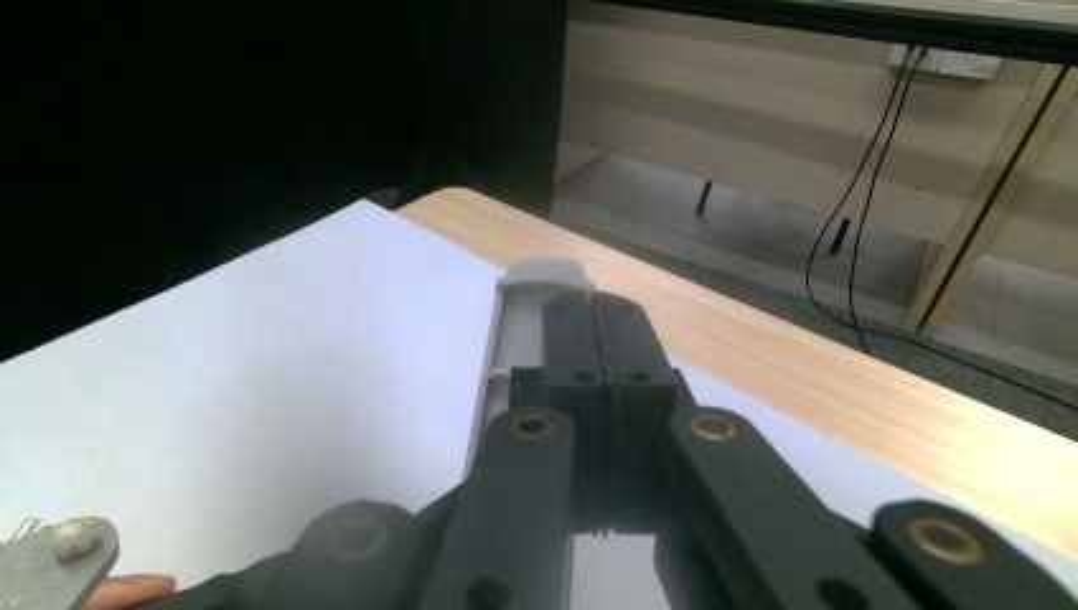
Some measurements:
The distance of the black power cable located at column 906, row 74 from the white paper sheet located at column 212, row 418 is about 51.2 inches.
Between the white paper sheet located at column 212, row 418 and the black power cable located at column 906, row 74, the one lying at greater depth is the black power cable.
